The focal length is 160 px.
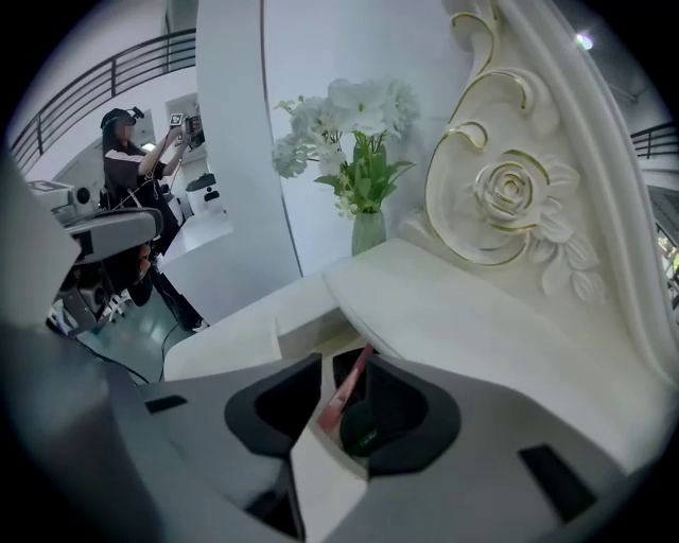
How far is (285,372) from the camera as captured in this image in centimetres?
7.1

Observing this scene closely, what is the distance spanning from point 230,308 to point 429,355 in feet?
3.076

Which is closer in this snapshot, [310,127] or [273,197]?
[310,127]

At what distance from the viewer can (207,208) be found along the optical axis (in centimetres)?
129.7

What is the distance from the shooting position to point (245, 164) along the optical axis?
489mm

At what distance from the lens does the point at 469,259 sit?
5.68 inches

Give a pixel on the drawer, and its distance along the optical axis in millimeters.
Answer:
(302,336), 161 millimeters

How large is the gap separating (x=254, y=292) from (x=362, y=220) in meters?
0.786

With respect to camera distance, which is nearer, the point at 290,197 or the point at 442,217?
the point at 442,217

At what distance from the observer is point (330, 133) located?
0.316ft

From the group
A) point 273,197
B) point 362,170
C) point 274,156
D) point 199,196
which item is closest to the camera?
point 274,156

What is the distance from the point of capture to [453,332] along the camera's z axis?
0.356ft

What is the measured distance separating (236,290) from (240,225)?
1.094 feet

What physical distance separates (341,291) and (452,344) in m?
0.105

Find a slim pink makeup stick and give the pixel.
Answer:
[348, 386]

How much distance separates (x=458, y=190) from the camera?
12.6 centimetres

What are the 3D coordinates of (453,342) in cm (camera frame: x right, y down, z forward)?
(8.5, 5.0, 10.3)

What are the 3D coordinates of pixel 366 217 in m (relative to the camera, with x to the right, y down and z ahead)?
(0.034, -0.080, 0.212)

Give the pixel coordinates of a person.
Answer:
(132, 149)

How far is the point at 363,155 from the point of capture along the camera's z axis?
0.456 feet
